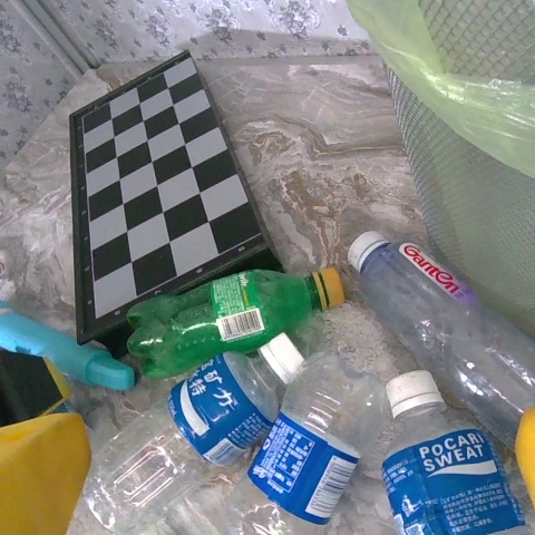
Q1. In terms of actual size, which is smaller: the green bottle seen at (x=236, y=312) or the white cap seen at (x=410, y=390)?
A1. white cap

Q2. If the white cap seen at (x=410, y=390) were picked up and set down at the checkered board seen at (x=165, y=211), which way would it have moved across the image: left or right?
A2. left

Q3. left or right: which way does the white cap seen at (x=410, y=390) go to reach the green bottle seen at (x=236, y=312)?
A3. left

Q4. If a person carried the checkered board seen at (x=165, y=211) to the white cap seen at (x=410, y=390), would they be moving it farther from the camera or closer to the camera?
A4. closer

